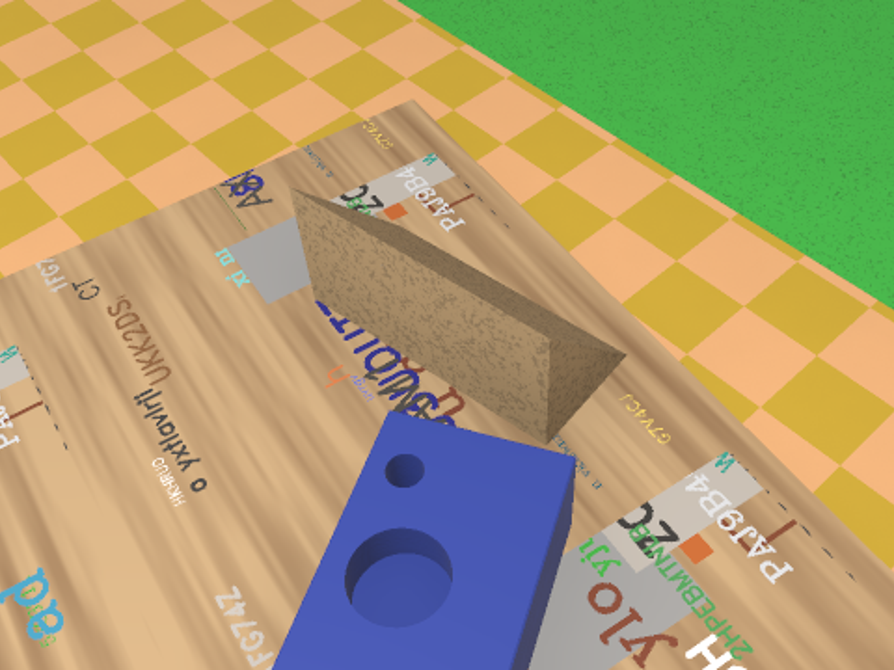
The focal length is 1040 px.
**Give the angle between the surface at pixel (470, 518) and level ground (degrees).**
0°

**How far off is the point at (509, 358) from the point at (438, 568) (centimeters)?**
6 centimetres

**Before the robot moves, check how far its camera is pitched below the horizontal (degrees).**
51°

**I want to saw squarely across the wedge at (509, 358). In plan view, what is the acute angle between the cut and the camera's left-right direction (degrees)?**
46°

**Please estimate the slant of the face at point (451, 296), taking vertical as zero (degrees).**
1°

